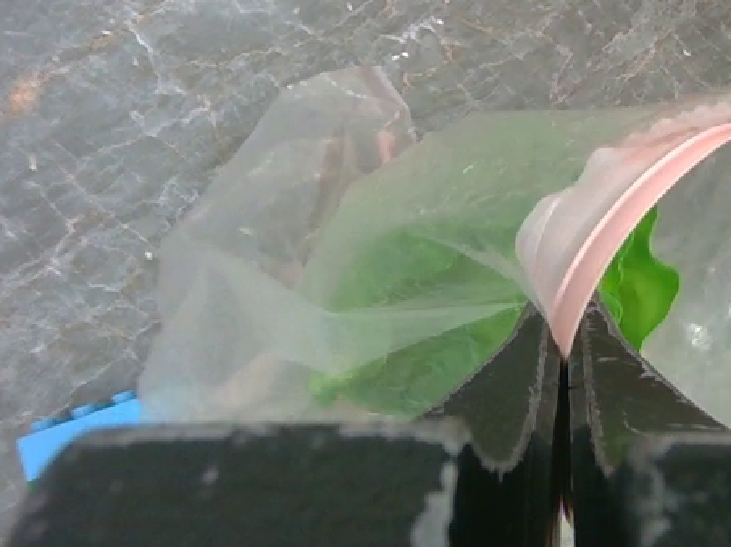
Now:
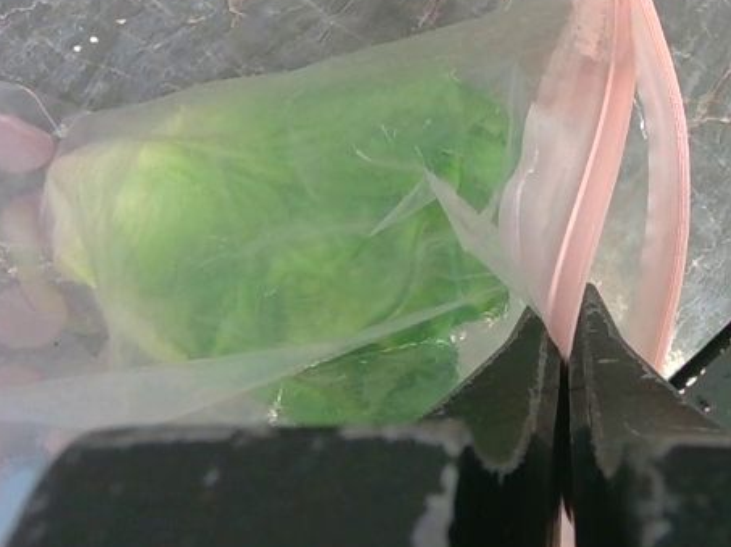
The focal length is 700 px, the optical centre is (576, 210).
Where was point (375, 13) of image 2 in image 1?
[508, 105]
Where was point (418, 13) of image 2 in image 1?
[540, 111]
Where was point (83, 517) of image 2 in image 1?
on the gripper
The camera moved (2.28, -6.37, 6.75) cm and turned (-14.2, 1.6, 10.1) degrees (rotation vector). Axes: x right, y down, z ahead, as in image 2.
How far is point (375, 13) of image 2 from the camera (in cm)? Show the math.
Same point in image 1: (508, 105)
Lens distortion: small
With the camera's turn undone = (508, 105) rotated by (14.2, -1.6, -10.1) degrees = (448, -66)
Parallax in y = -66 - 13 = -79 px
Pixels from centre = -66 - 210 = -276 px
Depth = (focal length * move down - pixels from centre * move ahead) / parallax = (700 * (-6.37) - (-276) * 6.75) / (-79) = (-4459 - (-1863)) / (-79) = -2596 / (-79) = 32.9 cm
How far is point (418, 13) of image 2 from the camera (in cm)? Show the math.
Same point in image 1: (540, 111)
Lens distortion: small
With the camera's turn undone = (540, 111) rotated by (14.2, -1.6, -10.1) degrees = (483, -65)
Parallax in y = -65 - 13 = -78 px
Pixels from centre = -65 - 210 = -275 px
Depth = (focal length * move down - pixels from centre * move ahead) / parallax = (700 * (-6.37) - (-275) * 6.75) / (-78) = (-4459 - (-1856.25)) / (-78) = -2602.75 / (-78) = 33.4 cm
